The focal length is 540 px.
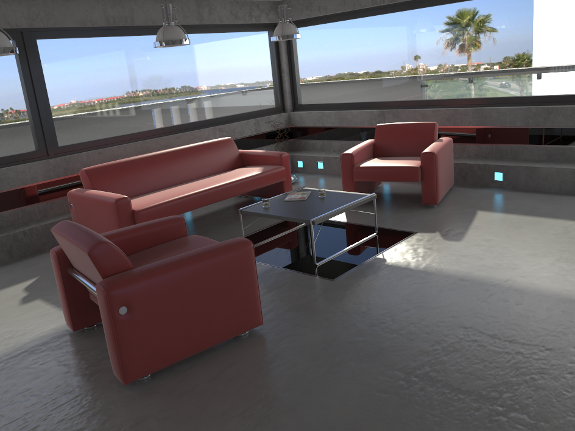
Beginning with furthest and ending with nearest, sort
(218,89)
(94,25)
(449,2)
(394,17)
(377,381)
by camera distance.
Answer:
(218,89) → (394,17) → (449,2) → (94,25) → (377,381)

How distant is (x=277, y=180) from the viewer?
6882 mm

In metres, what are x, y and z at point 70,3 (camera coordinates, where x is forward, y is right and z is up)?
(6.37, -2.57, 2.52)

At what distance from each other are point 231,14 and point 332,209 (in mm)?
4520

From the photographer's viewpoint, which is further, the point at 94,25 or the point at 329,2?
the point at 329,2

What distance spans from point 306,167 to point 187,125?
2102 millimetres

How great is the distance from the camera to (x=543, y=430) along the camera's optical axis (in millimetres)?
2555

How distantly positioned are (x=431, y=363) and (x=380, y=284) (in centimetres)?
120

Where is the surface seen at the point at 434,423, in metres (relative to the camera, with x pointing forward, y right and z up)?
(2.68, 0.72, -1.02)

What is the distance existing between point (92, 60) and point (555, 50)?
18.7 feet

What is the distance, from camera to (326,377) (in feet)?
10.4

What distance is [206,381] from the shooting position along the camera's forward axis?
3.23 metres

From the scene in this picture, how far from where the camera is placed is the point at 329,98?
353 inches

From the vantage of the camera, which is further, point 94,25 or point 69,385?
point 94,25

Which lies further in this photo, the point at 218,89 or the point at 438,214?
the point at 218,89

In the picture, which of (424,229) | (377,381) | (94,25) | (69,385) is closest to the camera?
(377,381)

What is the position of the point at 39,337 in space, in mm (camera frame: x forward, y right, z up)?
(4027, -1841, -908)

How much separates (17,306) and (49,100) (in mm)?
2822

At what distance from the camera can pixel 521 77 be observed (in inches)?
270

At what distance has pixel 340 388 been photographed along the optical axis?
119 inches

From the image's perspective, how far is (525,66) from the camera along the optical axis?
6.79 metres

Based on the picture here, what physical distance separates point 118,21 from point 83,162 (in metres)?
1.85

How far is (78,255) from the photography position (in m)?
3.43
